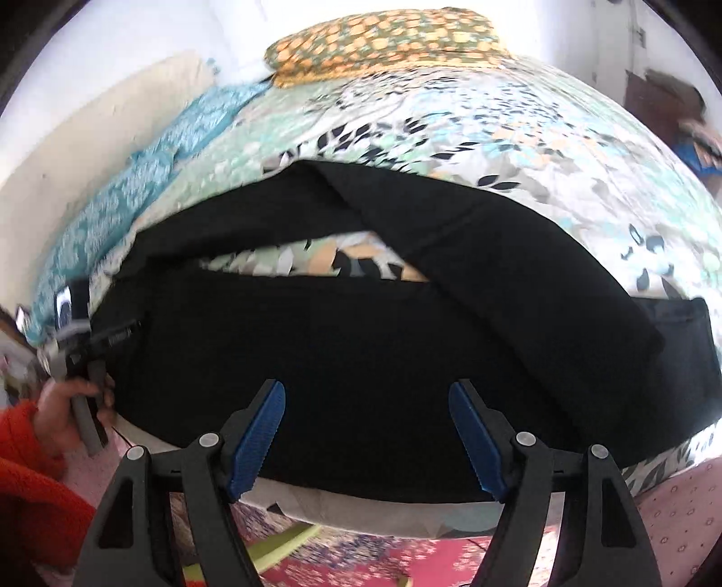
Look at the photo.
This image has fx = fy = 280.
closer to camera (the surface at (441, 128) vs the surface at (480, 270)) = The surface at (480, 270).
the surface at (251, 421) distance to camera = 0.079 m.
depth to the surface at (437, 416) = 0.153 m.
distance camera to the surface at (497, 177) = 0.282 m.
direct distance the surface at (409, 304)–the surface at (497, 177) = 0.219 m.
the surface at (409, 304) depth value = 0.202 m.
